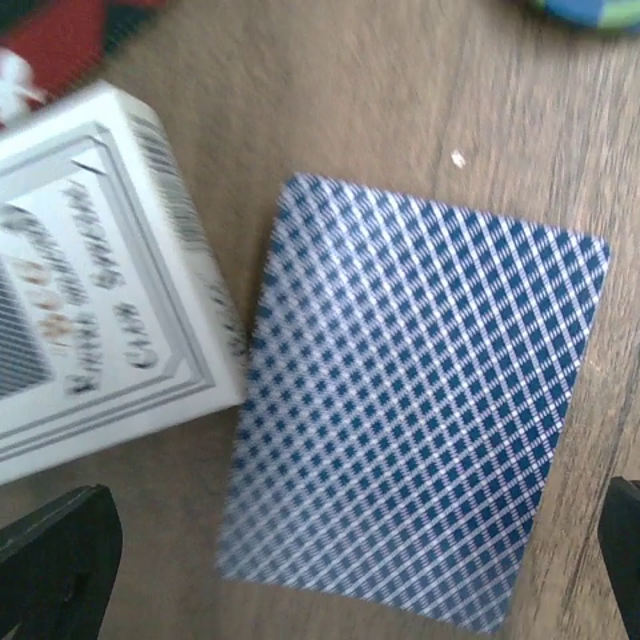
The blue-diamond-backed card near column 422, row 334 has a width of 69 mm.
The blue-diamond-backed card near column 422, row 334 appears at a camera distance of 113 mm.
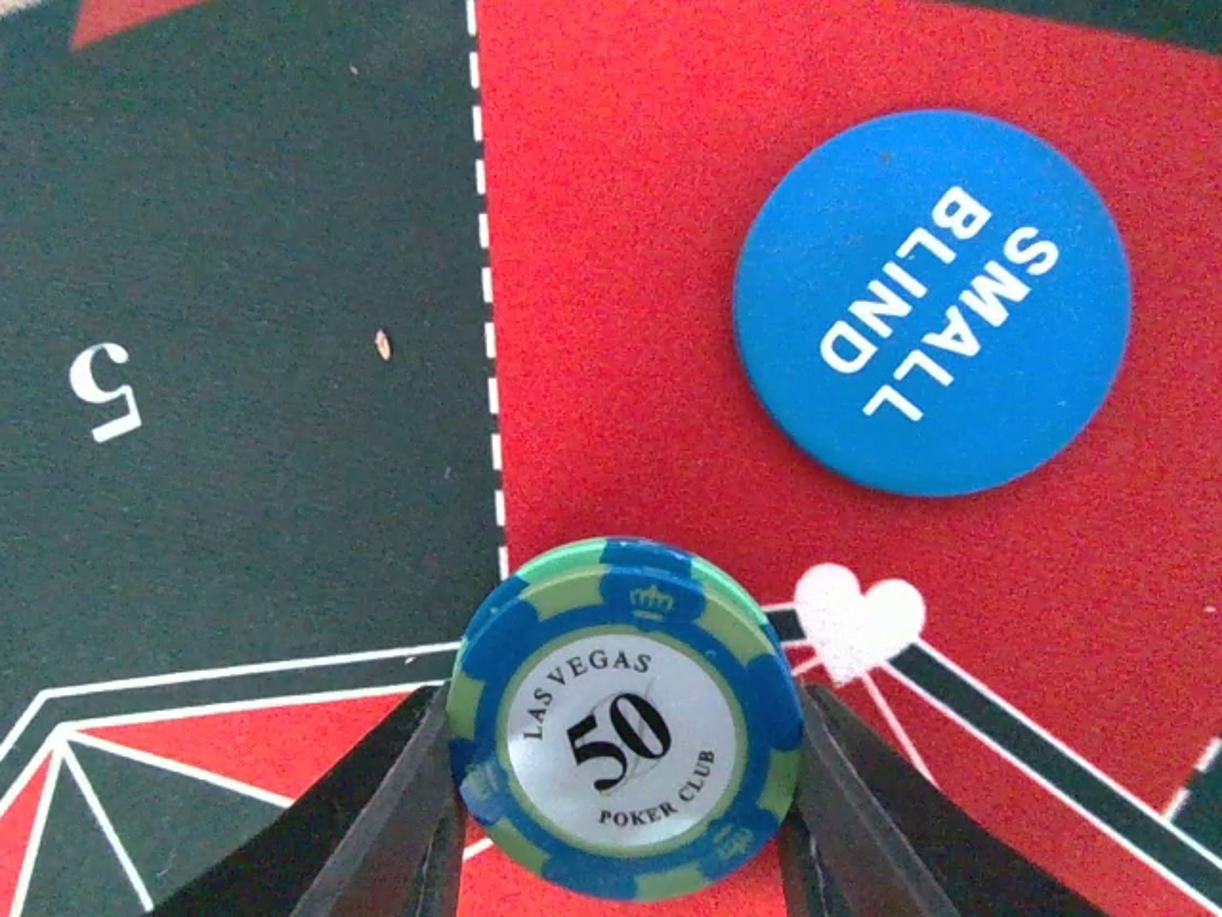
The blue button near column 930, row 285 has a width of 49 mm.
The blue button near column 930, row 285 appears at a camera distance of 93 mm.
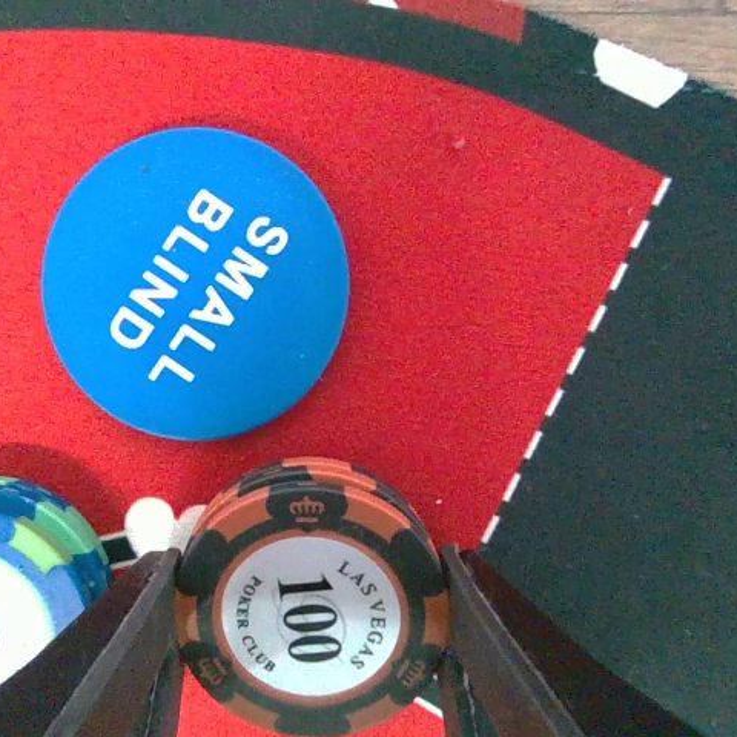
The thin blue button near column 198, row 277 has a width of 47 mm.
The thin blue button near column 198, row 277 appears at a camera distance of 92 mm.
